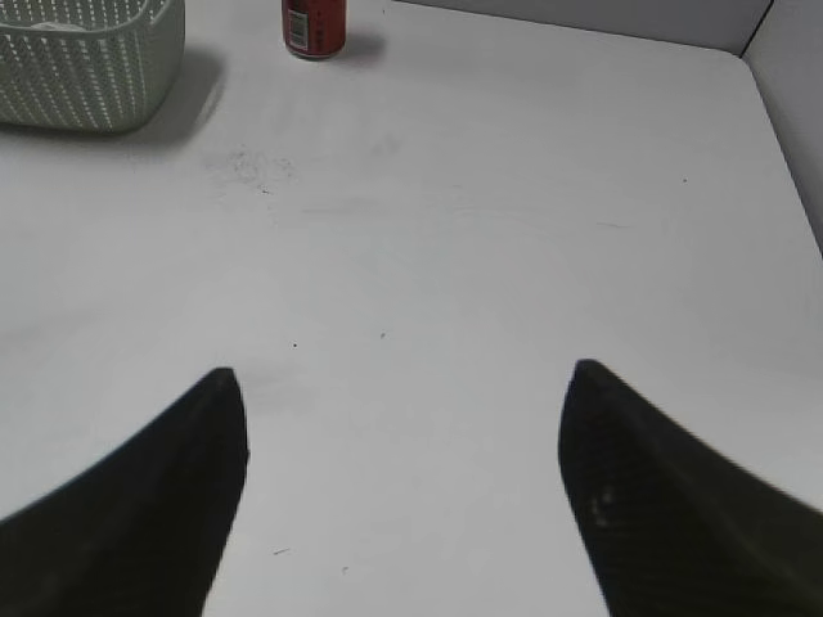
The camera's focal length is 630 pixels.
The sage-green basket at 90,77: how far in front of the fingers, along the direction the hand points?
(a) 7.6 inches
(b) 13.5 inches
b
need to line up on the sage-green basket at 90,77, how much each way
(a) 7.9 inches to the right / 1.0 inches down
(b) 7.9 inches to the left / 1.0 inches up
(c) 7.9 inches to the right / 1.0 inches up
(d) 7.9 inches to the left / 1.0 inches down
b
